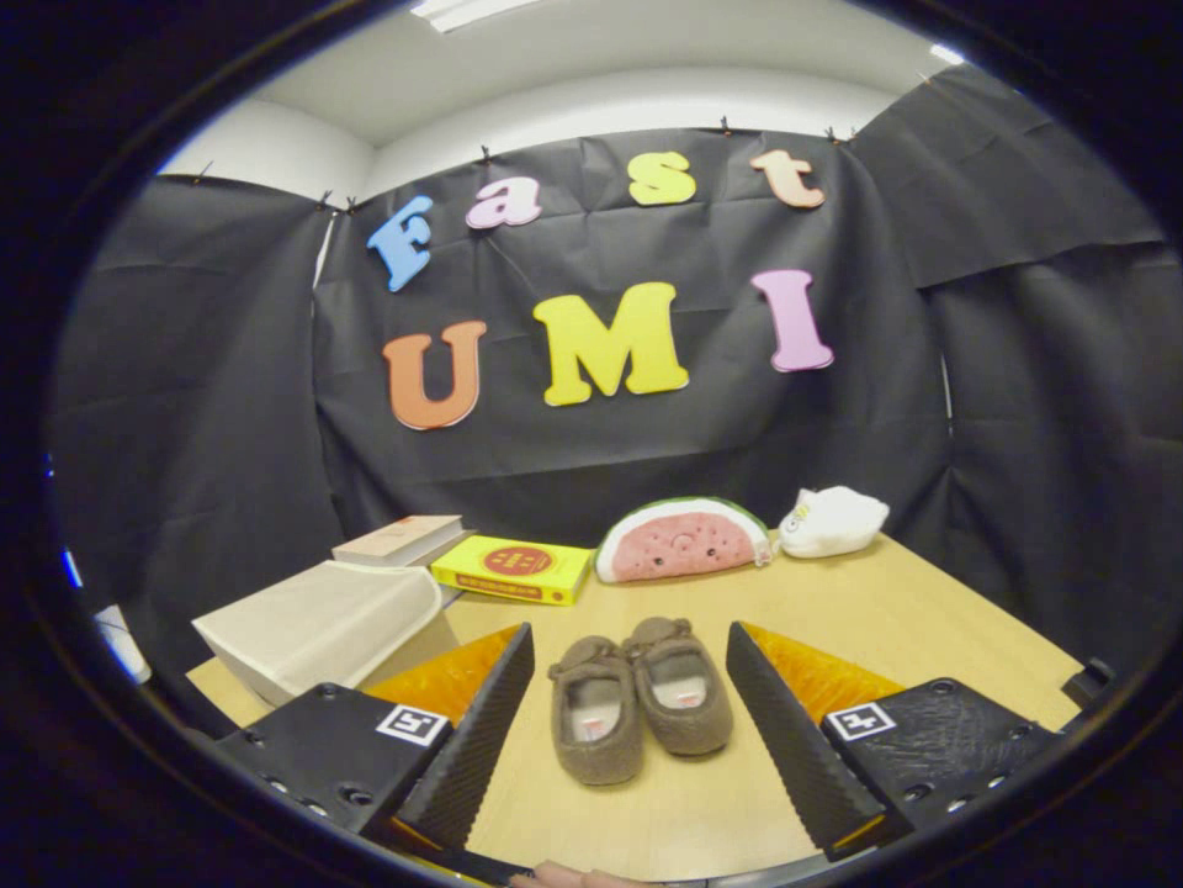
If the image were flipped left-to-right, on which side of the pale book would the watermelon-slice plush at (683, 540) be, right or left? left
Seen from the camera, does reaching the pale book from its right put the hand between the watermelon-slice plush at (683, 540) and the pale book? yes
